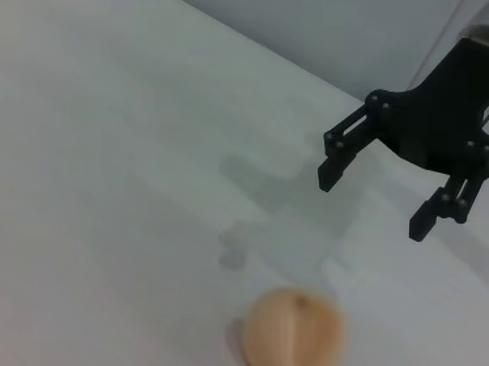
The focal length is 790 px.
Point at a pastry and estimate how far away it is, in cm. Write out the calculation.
Pixel: (293, 337)
Opposite edges: (242, 323), (340, 355)
Apparent size = √((340 − 242)² + (355 − 323)²) = 103 px
Actual size ≈ 5.9 cm
Depth = focal length × actual size ÷ apparent size = 790 × 5.9 ÷ 103 = 45.3 cm
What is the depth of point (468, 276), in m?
0.635
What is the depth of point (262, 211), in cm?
58.9
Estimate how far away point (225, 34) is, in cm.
90.0
